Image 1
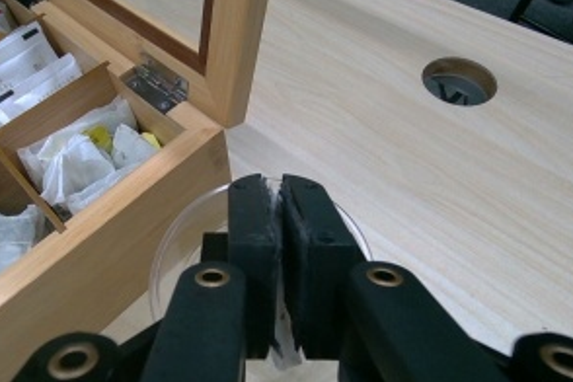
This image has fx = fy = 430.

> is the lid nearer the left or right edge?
left
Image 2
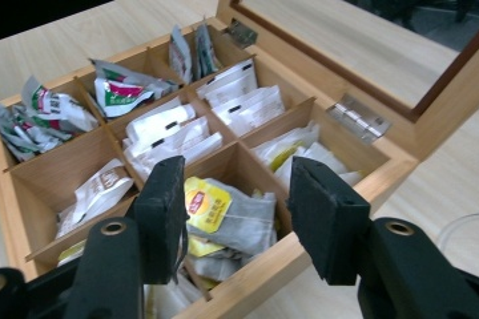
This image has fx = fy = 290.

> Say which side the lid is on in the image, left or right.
right
